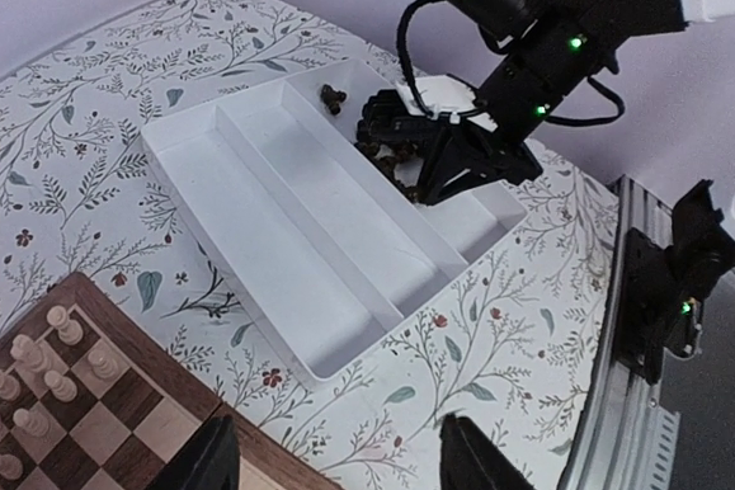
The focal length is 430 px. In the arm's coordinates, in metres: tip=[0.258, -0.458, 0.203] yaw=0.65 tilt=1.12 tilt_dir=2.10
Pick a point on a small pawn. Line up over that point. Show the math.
Small pawn: at (6, 465)
Where the gripper would land: (274, 477)
Gap right in the image ≈ -0.160 m
Gap up in the image ≈ -0.024 m (as if seen from straight overhead; perspective puts the point's pixel above the landing spot)
Image right, in the arm's axes = (cos(yaw), sin(yaw)) = (cos(0.65), sin(0.65)) = (0.796, 0.605)
Image up, in the arm's axes = (-sin(yaw), cos(yaw)) = (-0.605, 0.796)
Move = gap right × image right + gap up × image up = -0.160 × (0.796, 0.605) + (-0.024) × (-0.605, 0.796) = (-0.113, -0.116) m
New position = tip + move = (0.258, -0.458) + (-0.113, -0.116) = (0.145, -0.574) m
Length of the move = √((-0.113)² + (-0.116)²) = 0.162 m
Lined up to begin with (within 0.02 m)? 0.162 ≥ 0.02, so no
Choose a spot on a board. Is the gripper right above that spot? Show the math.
Board: at (111, 439)
Where the gripper would land: (274, 477)
Gap right in the image ≈ -0.101 m
Gap up in the image ≈ 0.010 m
Image right, in the arm's axes = (cos(yaw), sin(yaw)) = (cos(0.65), sin(0.65)) = (0.796, 0.605)
Image up, in the arm's axes = (-sin(yaw), cos(yaw)) = (-0.605, 0.796)
Move = gap right × image right + gap up × image up = -0.101 × (0.796, 0.605) + 0.010 × (-0.605, 0.796) = (-0.086, -0.053) m
New position = tip + move = (0.258, -0.458) + (-0.086, -0.053) = (0.172, -0.511) m
Length of the move = √((-0.086)² + (-0.053)²) = 0.101 m
Lined up (within 0.02 m)? 0.101 ≥ 0.02, so no
